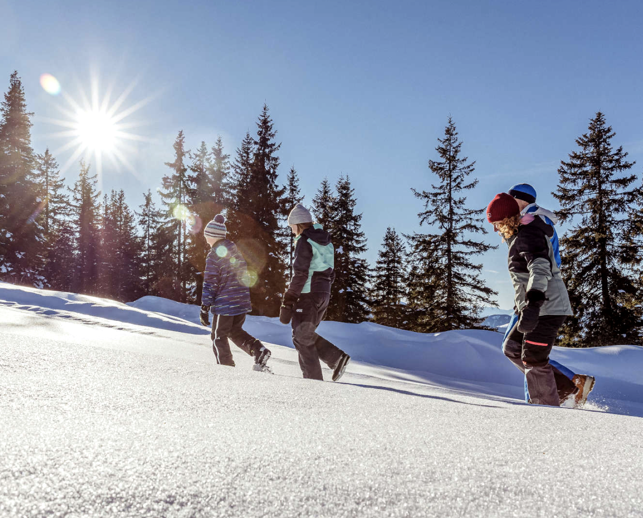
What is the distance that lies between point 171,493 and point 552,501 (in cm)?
78

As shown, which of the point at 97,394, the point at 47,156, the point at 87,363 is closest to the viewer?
the point at 97,394

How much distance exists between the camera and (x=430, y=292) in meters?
21.3

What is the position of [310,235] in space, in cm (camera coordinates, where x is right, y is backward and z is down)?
(-11, -374, -22)

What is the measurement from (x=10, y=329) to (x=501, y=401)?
167 inches

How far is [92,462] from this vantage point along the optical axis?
84 cm

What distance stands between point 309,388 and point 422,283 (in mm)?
20417

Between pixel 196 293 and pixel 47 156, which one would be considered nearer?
pixel 196 293

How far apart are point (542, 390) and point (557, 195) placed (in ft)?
72.0

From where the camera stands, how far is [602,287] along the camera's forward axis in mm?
19469

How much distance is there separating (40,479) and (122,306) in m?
9.08

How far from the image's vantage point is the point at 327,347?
12.4ft

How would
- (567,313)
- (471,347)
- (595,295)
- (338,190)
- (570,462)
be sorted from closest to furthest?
(570,462) → (567,313) → (471,347) → (595,295) → (338,190)

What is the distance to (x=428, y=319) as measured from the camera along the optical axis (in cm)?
2100

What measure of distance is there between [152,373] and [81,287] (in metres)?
38.6

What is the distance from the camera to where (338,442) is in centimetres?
116

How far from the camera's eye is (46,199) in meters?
27.4

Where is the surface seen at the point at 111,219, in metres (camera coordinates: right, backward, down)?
(-22.56, -42.25, -4.30)

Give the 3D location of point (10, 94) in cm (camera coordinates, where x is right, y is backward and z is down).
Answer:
(-2143, -2703, -1133)

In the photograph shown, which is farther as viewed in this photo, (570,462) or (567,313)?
(567,313)

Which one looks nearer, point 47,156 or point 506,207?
point 506,207

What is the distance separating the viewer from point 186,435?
1.11 meters

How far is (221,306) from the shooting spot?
4.18m
